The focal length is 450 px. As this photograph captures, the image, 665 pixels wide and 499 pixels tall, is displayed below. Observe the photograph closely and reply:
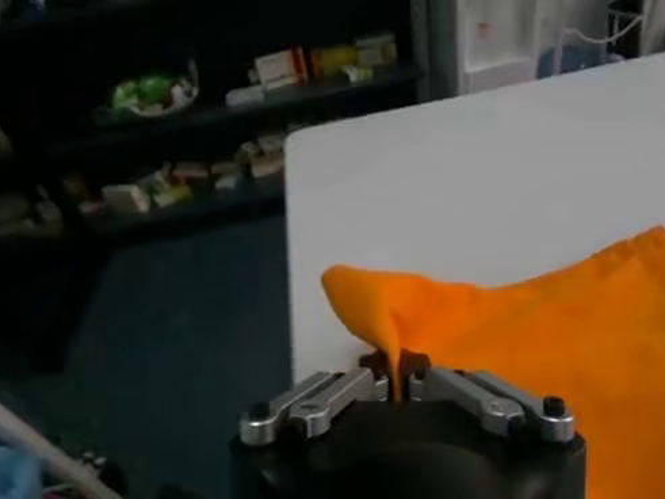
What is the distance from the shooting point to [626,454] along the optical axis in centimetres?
23.5

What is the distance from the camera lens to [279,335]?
1493 millimetres

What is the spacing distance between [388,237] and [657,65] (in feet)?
1.503

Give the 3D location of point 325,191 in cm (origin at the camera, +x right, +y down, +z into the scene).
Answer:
(-0.7, -6.1, 47.4)

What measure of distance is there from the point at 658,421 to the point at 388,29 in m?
1.753

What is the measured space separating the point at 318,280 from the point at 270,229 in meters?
1.568

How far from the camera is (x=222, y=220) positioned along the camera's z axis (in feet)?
6.719

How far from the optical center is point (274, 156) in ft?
6.163

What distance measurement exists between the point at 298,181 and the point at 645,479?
398 mm

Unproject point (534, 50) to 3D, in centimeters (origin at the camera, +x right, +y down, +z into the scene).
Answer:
(69.8, -68.7, 148.3)

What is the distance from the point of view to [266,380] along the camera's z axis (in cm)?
136.6

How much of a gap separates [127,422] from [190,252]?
2.436 feet

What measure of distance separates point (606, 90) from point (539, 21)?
112.4 cm

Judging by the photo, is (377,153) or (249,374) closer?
(377,153)

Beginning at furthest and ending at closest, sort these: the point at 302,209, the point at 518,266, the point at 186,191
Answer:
the point at 186,191, the point at 302,209, the point at 518,266

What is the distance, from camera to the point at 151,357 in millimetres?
1524

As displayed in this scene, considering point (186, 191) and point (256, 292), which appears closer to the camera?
point (256, 292)

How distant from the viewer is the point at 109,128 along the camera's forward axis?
1650 mm

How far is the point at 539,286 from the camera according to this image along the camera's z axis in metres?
0.306

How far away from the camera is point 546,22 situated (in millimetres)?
1758

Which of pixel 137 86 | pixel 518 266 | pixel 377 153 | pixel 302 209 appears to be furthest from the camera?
pixel 137 86

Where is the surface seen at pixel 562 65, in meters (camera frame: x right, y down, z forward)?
(0.910, -0.726, 1.683)

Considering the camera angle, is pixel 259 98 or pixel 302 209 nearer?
pixel 302 209
